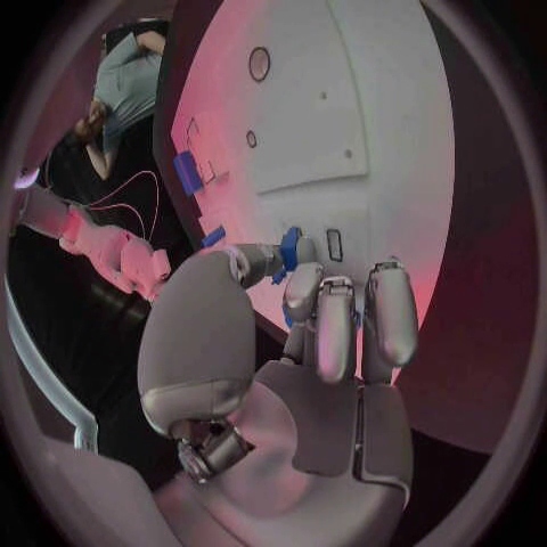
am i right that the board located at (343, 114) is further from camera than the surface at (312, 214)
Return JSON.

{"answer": false}

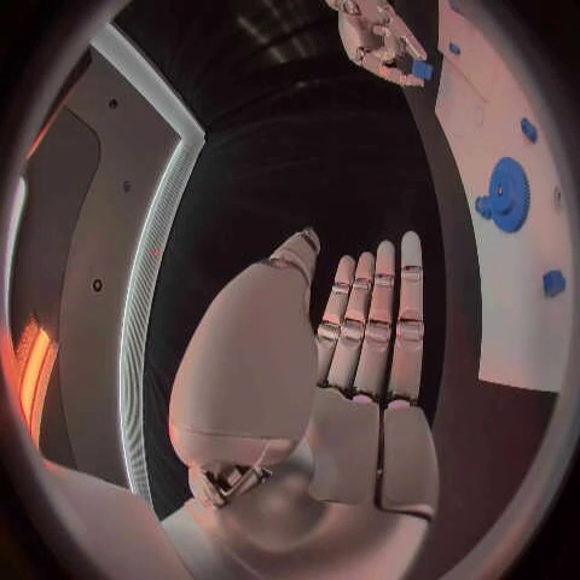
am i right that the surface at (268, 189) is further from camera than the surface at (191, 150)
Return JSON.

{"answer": false}

